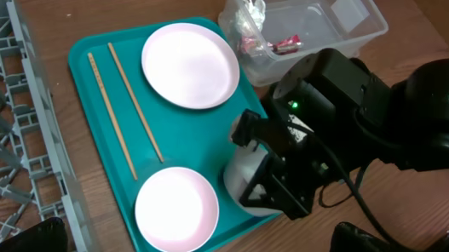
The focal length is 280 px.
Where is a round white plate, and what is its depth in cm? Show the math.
Pixel: (191, 65)
Opposite edges: (145, 43), (235, 88)
Apparent size = sqrt((235 - 145)^2 + (88 - 43)^2) = 101 px
True size ≈ 18.5 cm
Distance from the camera = focal length * true size / apparent size = 280 * 18.5 / 101 = 51.3 cm
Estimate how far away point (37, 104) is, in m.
0.34
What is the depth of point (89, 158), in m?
0.43
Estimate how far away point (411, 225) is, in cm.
53.7
